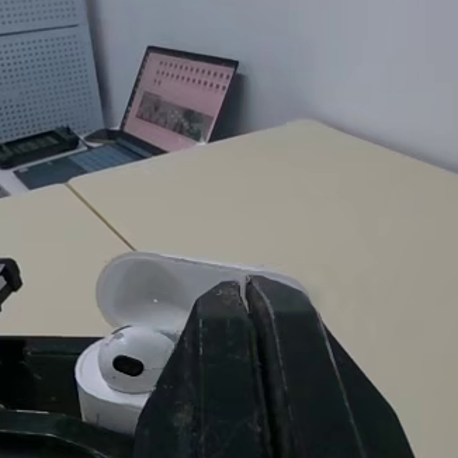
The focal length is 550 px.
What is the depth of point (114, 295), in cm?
12.5
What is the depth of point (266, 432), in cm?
6.3
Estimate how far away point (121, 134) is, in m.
1.104
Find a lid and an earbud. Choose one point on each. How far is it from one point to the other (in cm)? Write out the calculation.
Lid: pixel (151, 290), depth ≈ 12.2 cm
Earbud: pixel (135, 353), depth ≈ 12.2 cm
Difference across the image ≈ 1.5 cm
Depth difference = 12.2 - 12.2 = 0.0 cm
Straight-line distance = sqrt(difference across the image^2 + depth difference^2) = sqrt(1.5^2 + 0.0^2) = 1.5 cm
